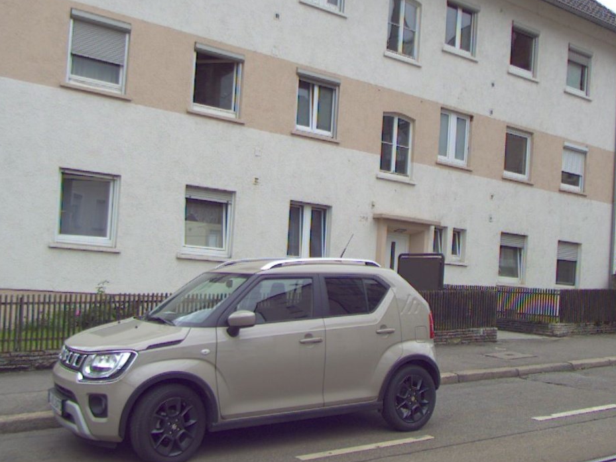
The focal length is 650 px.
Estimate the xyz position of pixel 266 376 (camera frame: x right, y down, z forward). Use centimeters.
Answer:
(-35, 115, 533)

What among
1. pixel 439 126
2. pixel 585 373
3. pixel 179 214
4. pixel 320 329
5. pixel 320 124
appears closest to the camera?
pixel 320 329

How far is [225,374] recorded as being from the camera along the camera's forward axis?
202 inches

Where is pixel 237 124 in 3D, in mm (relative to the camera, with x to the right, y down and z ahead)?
(-1541, -2206, 14139)

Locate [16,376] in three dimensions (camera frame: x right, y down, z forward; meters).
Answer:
(-3.34, 1.61, 7.26)

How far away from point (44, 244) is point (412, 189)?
9161 millimetres

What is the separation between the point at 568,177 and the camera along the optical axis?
23.0 meters

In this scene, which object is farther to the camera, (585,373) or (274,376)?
(585,373)

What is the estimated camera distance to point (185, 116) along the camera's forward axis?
44.4 feet

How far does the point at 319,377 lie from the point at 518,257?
1504 centimetres

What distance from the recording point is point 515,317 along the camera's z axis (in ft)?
47.5

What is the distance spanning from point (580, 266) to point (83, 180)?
15358 millimetres

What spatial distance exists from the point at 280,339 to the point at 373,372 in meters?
1.07

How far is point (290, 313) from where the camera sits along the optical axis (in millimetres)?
6645

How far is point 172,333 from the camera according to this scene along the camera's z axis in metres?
5.06

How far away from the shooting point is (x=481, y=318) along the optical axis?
12.6 meters

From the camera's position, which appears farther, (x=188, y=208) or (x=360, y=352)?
(x=188, y=208)

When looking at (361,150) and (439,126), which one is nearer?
(361,150)

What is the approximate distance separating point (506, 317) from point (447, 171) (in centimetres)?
456

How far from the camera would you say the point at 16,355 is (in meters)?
7.85

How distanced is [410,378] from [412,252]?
784 centimetres

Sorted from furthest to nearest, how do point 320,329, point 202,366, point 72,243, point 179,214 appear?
point 179,214
point 72,243
point 320,329
point 202,366

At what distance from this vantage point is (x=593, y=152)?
70.0ft
